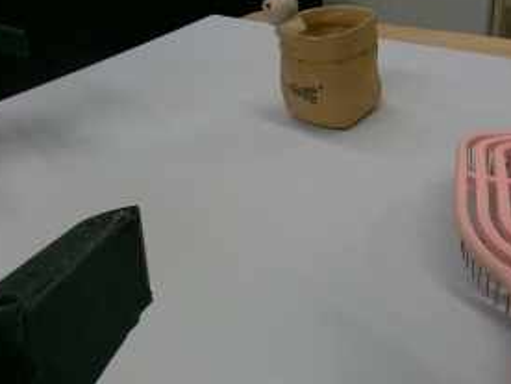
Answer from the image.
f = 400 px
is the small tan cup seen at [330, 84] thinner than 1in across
no
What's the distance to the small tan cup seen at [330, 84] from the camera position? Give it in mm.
approx. 302mm
